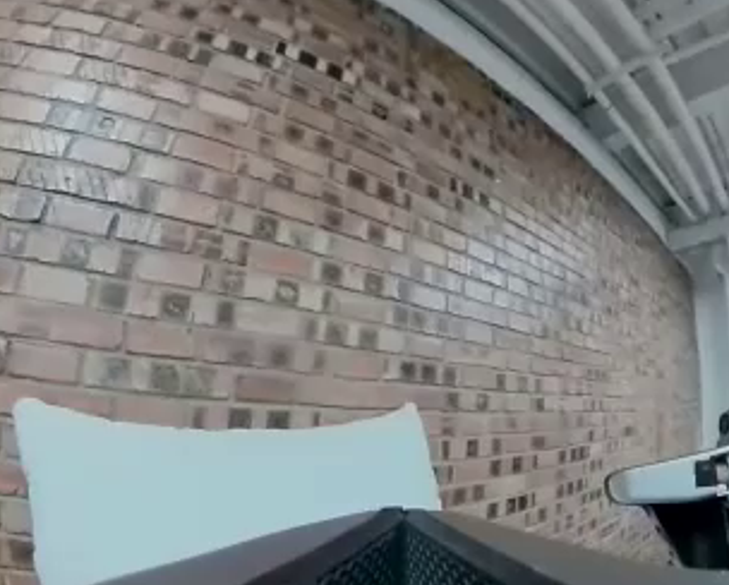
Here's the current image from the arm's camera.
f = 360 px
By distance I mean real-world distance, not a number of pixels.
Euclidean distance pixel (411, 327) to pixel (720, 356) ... 331.7 centimetres
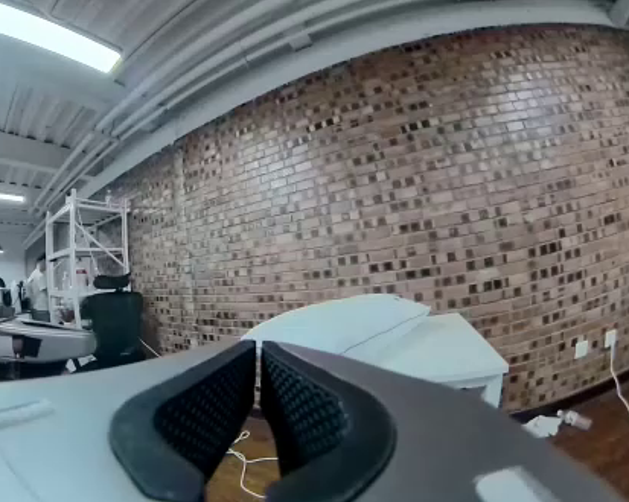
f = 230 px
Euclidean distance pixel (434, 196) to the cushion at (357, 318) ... 77.9 centimetres
